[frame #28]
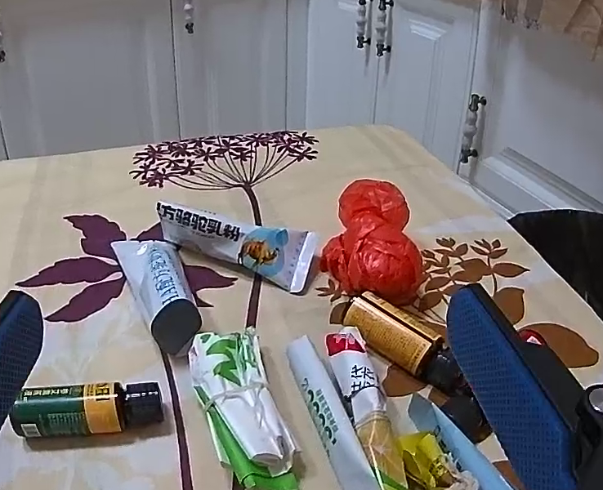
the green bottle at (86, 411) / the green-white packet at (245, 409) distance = 6.9 centimetres
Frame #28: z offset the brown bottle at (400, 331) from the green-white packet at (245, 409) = 4.4 centimetres
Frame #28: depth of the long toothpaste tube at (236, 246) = 30.0 centimetres
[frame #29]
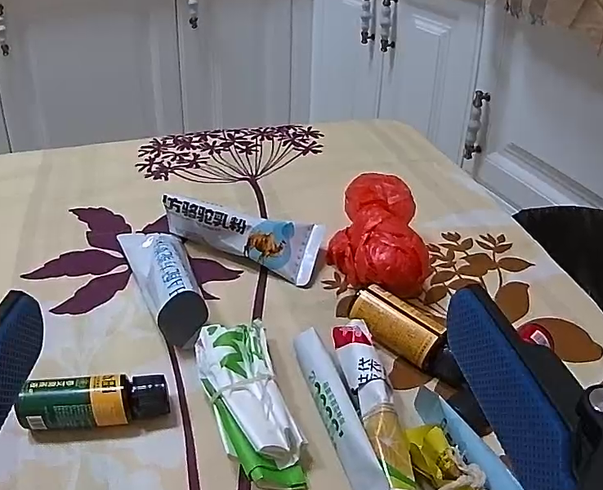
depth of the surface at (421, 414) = 22.5 centimetres
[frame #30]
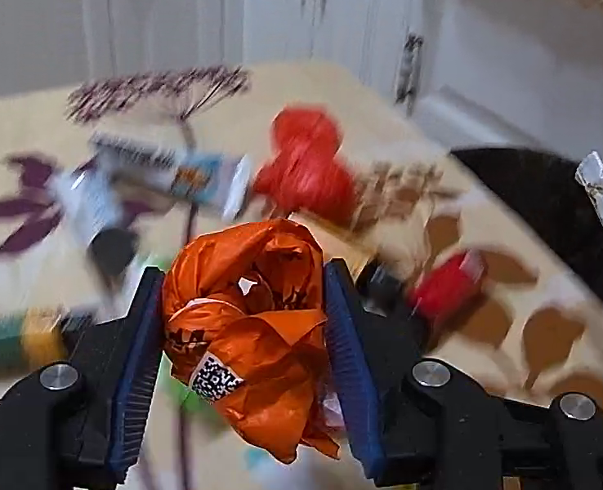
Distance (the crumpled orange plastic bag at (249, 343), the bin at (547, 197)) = 54.6 centimetres
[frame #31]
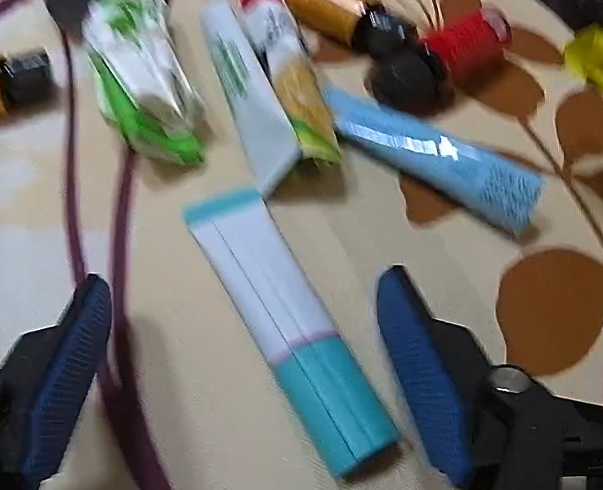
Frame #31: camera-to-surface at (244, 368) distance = 12.3 centimetres
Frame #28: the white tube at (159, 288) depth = 24.7 centimetres
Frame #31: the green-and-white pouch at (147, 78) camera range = 14.5 centimetres
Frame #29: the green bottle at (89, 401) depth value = 19.8 centimetres
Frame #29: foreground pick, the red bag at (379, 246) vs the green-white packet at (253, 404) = the green-white packet
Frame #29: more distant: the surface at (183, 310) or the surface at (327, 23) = the surface at (327, 23)
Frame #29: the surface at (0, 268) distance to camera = 28.7 centimetres
